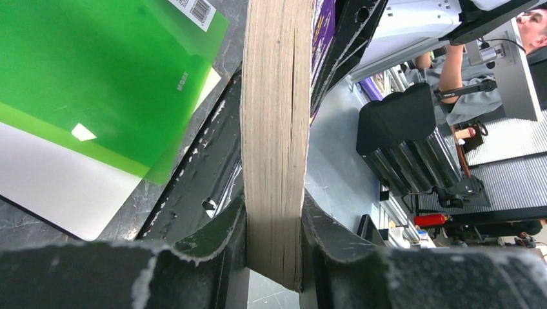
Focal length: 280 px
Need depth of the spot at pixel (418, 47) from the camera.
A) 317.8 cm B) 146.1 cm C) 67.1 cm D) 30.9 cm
C
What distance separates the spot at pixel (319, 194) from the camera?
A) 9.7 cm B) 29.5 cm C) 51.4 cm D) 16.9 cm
C
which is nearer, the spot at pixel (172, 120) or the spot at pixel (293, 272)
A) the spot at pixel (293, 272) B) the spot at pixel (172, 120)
A
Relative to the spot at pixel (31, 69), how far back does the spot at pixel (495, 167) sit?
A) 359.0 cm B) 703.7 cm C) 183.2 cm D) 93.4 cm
A
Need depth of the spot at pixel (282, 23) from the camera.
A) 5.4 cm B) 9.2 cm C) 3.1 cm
B
